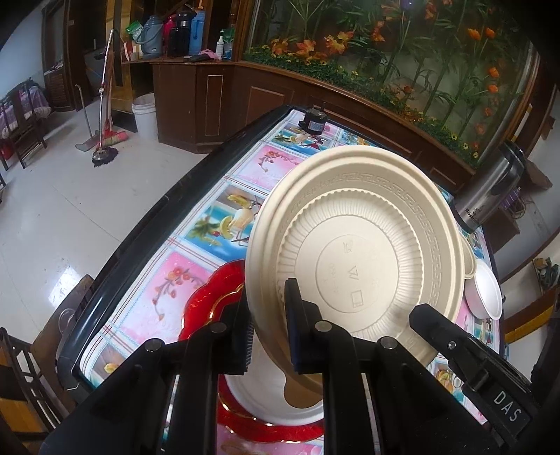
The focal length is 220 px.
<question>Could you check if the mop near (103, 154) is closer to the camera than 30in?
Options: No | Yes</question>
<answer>No</answer>
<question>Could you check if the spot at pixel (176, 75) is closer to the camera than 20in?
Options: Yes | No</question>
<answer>No</answer>
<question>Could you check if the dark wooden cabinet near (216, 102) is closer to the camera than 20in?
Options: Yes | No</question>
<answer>No</answer>
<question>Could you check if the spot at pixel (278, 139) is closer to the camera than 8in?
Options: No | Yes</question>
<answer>No</answer>
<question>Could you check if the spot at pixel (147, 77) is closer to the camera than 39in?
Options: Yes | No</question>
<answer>No</answer>
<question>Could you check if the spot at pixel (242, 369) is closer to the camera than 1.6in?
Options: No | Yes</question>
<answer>No</answer>
